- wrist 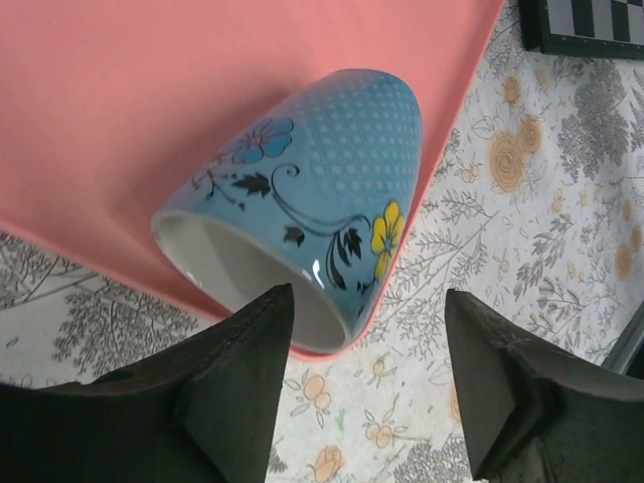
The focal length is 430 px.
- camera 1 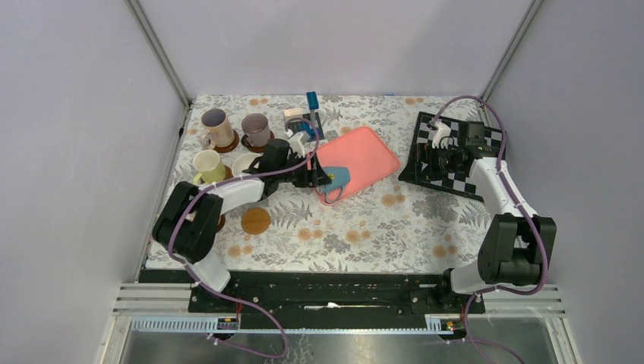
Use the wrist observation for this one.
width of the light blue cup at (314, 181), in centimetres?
About 6.9 cm
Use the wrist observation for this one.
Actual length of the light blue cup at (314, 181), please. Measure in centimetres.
About 11.8 cm
